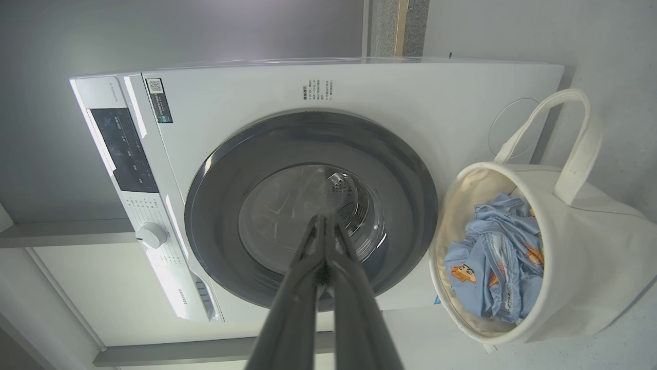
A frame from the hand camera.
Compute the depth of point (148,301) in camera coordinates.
Close to 1.646m.
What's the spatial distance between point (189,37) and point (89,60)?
Approximately 0.504m.
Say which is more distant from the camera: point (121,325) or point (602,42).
The more distant is point (121,325).
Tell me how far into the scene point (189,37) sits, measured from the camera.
The depth is 1.188m.
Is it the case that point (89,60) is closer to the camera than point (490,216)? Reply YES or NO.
NO
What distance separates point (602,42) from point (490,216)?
Roughly 0.326m.
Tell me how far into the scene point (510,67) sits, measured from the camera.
Its depth is about 0.408m.
